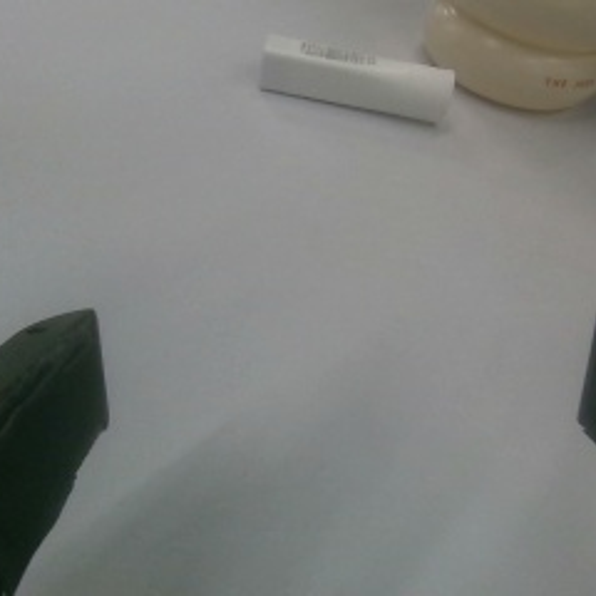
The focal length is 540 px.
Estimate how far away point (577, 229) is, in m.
0.226
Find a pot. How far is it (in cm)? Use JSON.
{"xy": [537, 55], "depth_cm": 25.9}
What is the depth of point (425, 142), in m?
0.250
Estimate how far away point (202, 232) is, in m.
0.187
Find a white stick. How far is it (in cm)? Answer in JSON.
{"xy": [356, 75], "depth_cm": 24.4}
